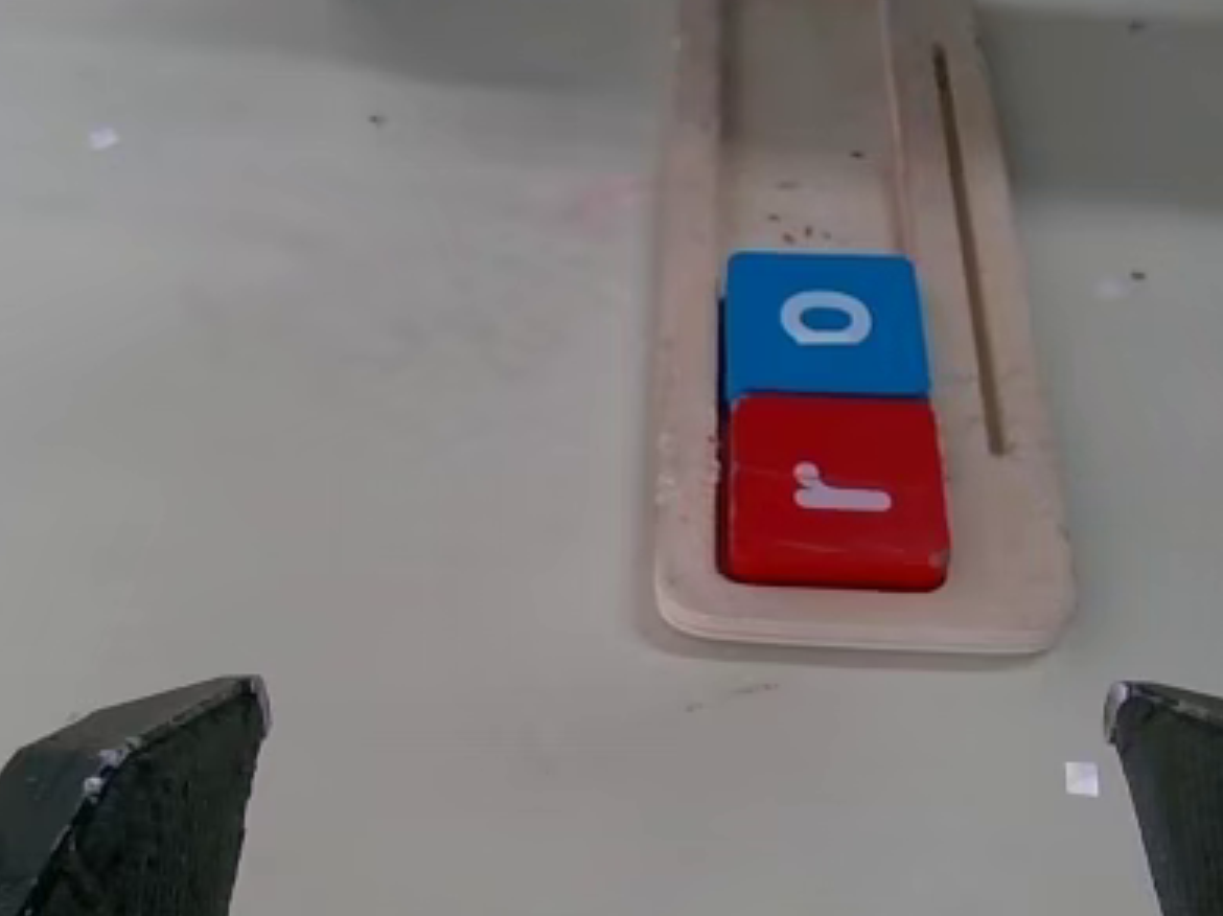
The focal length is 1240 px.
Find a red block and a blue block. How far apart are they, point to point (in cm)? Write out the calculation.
Red block: at (832, 481), depth ≈ 17.5 cm
Blue block: at (816, 324), depth ≈ 19.1 cm
Gap in the image plane ≈ 2.6 cm
Depth gap = 19.1 - 17.5 = 1.6 cm
Distance = sqrt(gap in the image plane^2 + depth gap^2) = sqrt(2.6^2 + 1.6^2) = 3.1 cm
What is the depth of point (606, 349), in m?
0.201
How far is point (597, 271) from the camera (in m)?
0.210
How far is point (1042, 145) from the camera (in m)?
0.227
